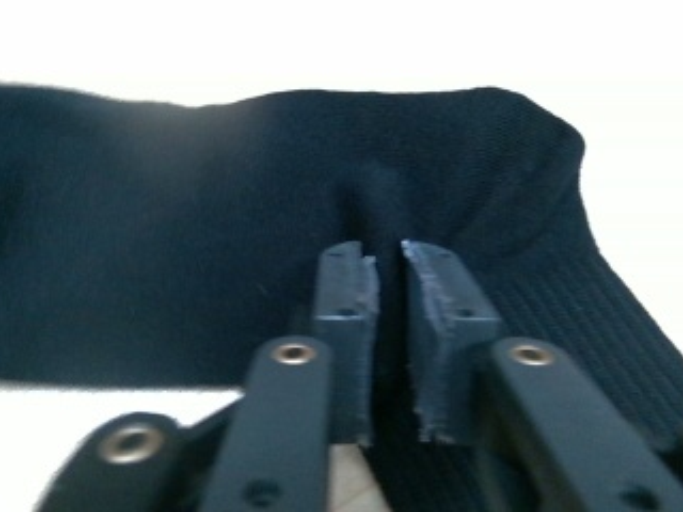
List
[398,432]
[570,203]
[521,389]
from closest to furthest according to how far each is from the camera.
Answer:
[521,389] < [398,432] < [570,203]

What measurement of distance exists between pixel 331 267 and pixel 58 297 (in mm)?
59

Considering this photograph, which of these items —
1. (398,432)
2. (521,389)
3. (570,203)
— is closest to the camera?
(521,389)

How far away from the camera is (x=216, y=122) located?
130 millimetres

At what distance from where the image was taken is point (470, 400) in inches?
2.92

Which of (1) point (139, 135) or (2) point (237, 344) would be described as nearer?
(2) point (237, 344)

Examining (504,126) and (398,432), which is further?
(504,126)

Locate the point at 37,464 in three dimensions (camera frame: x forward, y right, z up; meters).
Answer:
(0.099, -0.066, -0.045)

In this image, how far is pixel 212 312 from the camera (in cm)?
9.9

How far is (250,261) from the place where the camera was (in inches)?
4.13

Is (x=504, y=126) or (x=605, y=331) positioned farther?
(x=504, y=126)

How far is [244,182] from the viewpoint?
119mm

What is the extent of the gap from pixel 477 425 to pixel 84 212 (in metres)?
0.100

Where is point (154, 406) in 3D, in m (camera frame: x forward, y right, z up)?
(0.089, -0.036, -0.029)

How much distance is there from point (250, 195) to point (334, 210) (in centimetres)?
2.1

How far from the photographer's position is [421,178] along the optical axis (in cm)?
12.0

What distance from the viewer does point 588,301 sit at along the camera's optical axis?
0.325ft

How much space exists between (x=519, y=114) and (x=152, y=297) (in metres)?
0.105

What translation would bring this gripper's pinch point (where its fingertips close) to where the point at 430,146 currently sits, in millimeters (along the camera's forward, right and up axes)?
(11, 15, 37)

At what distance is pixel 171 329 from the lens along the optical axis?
96mm

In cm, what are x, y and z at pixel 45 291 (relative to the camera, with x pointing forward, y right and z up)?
(9.8, -6.3, -0.8)

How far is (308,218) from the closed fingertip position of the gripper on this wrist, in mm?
24

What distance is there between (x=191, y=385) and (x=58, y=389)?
25mm

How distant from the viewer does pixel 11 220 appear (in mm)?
110

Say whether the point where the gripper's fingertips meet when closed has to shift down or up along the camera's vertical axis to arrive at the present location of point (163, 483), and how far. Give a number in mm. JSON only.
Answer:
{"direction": "down", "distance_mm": 17}

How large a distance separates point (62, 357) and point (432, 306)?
2.89 inches

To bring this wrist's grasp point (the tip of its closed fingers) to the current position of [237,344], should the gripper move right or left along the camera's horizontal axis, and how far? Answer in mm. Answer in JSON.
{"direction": "left", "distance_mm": 31}
